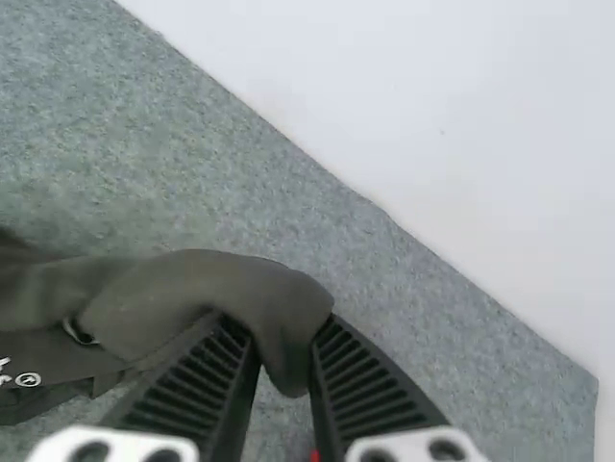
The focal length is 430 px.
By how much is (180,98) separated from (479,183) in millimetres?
318

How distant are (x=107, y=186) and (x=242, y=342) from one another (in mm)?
317

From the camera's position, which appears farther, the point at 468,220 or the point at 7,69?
the point at 468,220

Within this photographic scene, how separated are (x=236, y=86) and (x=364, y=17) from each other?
16.7 cm

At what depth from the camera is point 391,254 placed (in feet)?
1.644

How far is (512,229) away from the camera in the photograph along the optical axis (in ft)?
1.542

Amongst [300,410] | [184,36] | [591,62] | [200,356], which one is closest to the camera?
[200,356]

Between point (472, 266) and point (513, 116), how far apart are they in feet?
0.685

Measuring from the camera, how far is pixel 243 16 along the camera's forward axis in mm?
411

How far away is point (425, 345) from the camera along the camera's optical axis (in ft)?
1.553

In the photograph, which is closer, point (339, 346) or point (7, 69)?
point (339, 346)

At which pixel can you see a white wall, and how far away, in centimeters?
(432, 115), 41.2 centimeters

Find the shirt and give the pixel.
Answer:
[193,290]

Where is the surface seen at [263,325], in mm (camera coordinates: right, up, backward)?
(-14, -24, -111)

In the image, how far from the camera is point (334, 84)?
1.395 feet

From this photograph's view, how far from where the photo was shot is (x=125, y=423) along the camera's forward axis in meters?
0.079

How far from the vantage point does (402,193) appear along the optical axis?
49.3 cm

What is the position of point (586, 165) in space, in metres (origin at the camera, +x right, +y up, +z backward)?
(0.241, 0.059, -0.388)

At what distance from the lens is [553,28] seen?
0.321 meters
